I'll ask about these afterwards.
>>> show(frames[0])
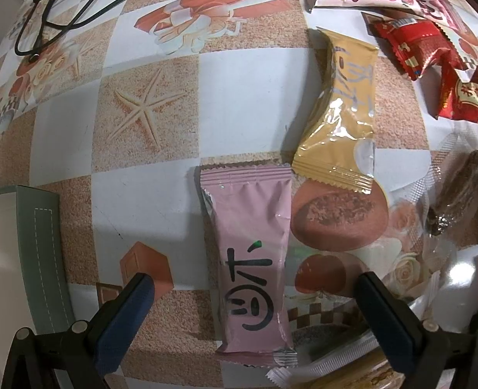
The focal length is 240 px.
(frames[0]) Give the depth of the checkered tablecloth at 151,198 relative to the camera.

about 14.2 cm

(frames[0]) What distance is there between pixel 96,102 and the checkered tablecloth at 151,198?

about 9.2 cm

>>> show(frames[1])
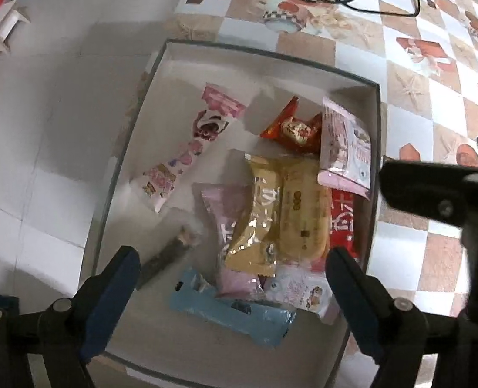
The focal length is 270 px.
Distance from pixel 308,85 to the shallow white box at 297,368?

about 26.9 cm

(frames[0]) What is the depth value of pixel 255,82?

about 14.3 cm

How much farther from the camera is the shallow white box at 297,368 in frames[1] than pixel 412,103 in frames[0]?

6.0 cm

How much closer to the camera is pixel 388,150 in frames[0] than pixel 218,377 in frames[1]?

5.6 cm

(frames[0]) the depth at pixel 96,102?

about 14.9 cm

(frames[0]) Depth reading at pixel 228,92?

about 14.3 cm

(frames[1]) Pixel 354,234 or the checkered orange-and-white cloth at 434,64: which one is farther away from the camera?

the checkered orange-and-white cloth at 434,64

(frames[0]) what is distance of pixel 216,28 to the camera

about 14.9 cm

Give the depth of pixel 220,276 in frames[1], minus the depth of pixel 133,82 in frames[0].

4.3 cm

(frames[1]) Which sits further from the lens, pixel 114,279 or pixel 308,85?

pixel 308,85

